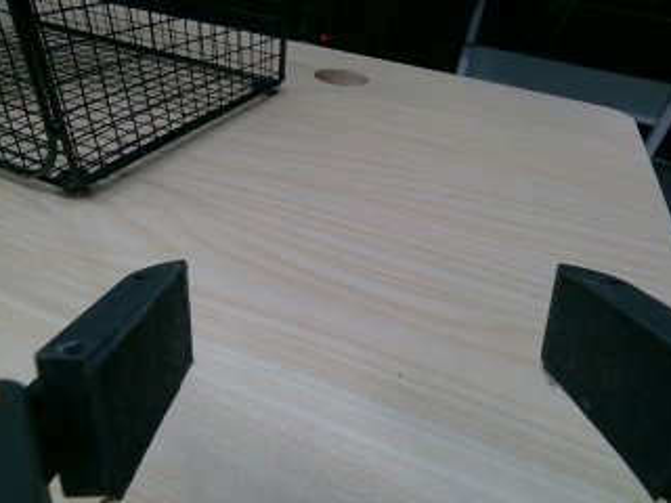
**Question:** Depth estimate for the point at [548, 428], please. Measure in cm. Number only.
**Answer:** 14.7

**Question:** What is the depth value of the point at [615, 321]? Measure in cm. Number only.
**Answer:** 7.9

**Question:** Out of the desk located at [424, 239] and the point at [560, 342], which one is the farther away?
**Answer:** desk located at [424, 239]

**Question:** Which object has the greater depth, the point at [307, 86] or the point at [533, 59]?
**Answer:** point at [533, 59]

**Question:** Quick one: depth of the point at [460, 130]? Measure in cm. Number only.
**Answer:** 33.7

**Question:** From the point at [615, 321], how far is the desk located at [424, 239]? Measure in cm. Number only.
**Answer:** 14.4

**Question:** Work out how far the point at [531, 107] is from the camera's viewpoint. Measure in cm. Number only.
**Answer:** 39.4

